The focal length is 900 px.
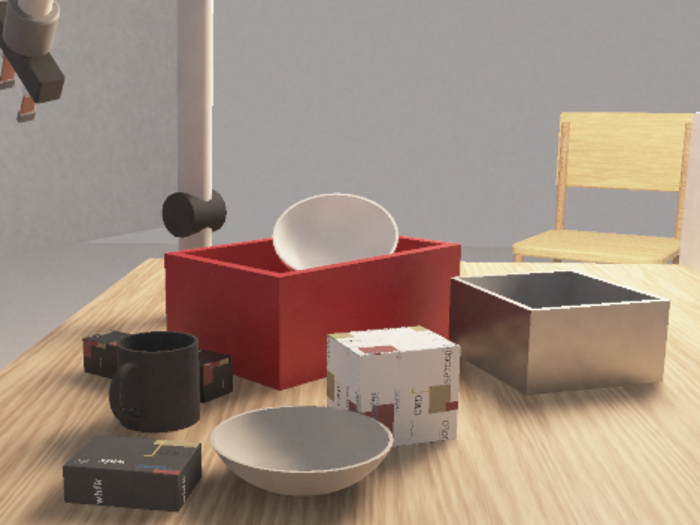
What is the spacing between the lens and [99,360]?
3.141ft

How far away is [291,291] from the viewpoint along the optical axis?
92.0cm

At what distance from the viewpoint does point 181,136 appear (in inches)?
46.08

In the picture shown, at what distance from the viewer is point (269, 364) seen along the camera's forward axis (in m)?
0.932

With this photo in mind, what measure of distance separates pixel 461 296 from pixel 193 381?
1.199 ft

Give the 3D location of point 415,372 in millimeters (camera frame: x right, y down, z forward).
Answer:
(56, 94, 777)

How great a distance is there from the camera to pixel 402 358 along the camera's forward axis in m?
0.770

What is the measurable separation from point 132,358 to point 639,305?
0.519 metres

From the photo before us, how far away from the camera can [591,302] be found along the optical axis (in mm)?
1087

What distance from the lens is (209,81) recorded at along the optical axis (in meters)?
1.165

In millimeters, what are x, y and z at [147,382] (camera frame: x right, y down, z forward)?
(-181, 108, 792)

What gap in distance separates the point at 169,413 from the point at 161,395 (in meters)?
0.019

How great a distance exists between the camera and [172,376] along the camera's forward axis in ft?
2.612

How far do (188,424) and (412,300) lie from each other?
0.349 m
